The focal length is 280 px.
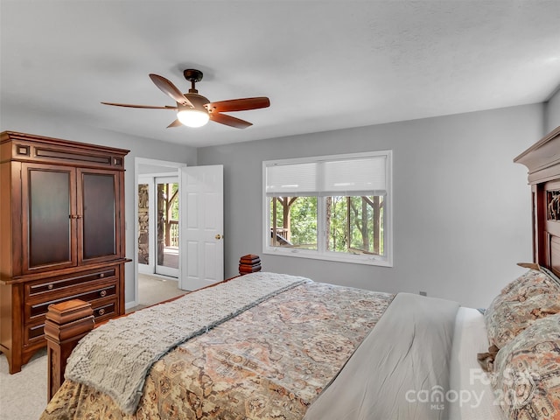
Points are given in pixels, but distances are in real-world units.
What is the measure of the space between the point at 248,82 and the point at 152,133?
7.37 feet

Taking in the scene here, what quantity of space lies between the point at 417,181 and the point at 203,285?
359cm

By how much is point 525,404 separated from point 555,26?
6.57 feet

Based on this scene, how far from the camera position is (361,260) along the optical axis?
12.3ft

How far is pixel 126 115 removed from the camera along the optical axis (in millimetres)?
3211

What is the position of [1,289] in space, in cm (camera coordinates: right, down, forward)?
(-257, 73, 262)

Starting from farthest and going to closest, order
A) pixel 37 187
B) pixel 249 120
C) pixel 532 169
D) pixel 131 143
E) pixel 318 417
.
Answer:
pixel 131 143
pixel 249 120
pixel 37 187
pixel 532 169
pixel 318 417

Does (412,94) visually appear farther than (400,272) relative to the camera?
No

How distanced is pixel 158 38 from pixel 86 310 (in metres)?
1.66

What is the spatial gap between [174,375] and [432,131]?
3446mm

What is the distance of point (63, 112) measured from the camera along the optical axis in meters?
3.12

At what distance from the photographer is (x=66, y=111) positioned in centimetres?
310

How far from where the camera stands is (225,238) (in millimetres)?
4820

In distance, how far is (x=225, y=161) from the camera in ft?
15.9

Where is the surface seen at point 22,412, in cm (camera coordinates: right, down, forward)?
(-183, 144, 202)

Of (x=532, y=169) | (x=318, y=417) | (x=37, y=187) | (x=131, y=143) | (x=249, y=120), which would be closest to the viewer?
(x=318, y=417)

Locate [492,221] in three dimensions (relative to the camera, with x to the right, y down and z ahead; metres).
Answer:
(2.27, 0.13, 3.05)

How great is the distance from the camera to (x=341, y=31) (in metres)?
1.70

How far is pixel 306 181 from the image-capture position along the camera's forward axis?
417 centimetres

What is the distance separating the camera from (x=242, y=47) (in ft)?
6.11

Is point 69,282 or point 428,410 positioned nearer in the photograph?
point 428,410

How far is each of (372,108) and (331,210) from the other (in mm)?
1537

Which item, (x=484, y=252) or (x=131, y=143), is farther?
(x=131, y=143)
